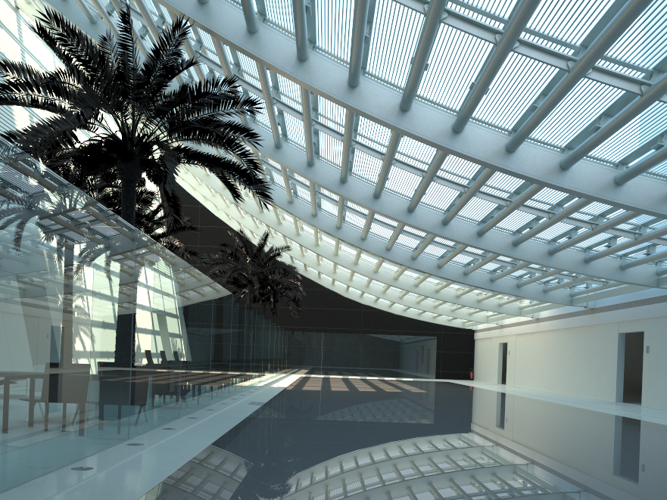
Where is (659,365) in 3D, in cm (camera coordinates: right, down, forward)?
(922, 326, 1842)

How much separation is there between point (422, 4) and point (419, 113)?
2.96m

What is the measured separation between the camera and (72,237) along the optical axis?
20.7 feet

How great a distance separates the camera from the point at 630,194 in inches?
450

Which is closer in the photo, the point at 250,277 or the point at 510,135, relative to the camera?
the point at 510,135

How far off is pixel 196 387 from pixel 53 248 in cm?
685

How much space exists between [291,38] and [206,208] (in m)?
31.9

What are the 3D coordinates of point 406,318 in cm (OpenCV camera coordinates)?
(468, 434, 4192)

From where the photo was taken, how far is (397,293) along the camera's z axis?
3551cm

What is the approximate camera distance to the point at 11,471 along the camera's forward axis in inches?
195

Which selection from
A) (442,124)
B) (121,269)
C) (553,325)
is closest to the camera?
(121,269)

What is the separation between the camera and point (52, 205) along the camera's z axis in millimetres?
5873

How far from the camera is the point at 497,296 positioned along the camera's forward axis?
2925 cm

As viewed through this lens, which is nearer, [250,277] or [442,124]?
[442,124]

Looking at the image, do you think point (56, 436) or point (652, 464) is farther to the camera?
point (652, 464)

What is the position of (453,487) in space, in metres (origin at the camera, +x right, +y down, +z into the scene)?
(1.11, 2.19, 5.85)

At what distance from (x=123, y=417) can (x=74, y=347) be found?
181 centimetres

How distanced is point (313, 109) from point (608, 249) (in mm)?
7680

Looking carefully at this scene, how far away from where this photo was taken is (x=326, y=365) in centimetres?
4006

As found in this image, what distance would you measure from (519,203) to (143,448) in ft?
31.2

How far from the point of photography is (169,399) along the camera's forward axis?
1006 cm

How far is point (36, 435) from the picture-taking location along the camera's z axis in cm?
540

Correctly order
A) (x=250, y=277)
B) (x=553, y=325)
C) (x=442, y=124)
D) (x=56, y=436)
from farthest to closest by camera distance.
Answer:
1. (x=250, y=277)
2. (x=553, y=325)
3. (x=442, y=124)
4. (x=56, y=436)
